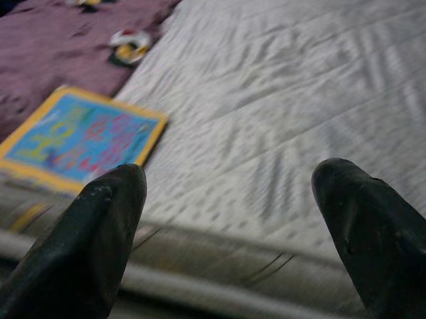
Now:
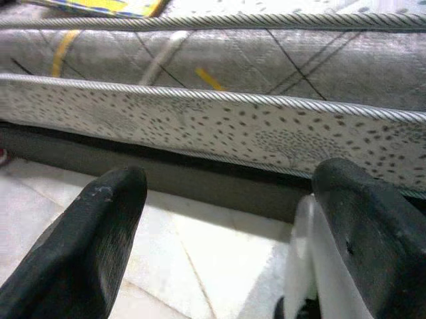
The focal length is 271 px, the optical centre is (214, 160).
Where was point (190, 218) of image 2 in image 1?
out of view
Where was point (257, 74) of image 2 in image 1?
[210, 277]
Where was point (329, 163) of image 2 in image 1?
on the gripper
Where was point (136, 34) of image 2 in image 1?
hidden
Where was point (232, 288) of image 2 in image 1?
out of view
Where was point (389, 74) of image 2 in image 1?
[305, 295]
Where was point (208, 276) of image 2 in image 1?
out of view
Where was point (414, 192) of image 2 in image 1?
out of view
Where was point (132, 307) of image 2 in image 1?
out of view
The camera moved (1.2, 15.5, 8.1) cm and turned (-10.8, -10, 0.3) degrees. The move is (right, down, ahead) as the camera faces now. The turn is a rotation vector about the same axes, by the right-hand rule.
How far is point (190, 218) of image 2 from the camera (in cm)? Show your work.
In image 1: out of view, so can't triangulate
Depth by eye: about 59.7 cm
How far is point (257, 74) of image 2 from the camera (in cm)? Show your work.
In image 1: (210, 277)
Lens distortion: small
Without the rotation = (210, 277) rotated by (10.8, 10, -0.3) degrees = (257, 221)
Parallax in y = 221 - 74 = 147 px
Pixels from centre = 221 - 160 = 61 px
Depth = (focal length * move down - pixels from centre * move ahead) / parallax = (271 * 15.5 - 61 * 8.1) / 147 = (4200.5 - 494.1) / 147 = 3706.4 / 147 = 25.2 cm
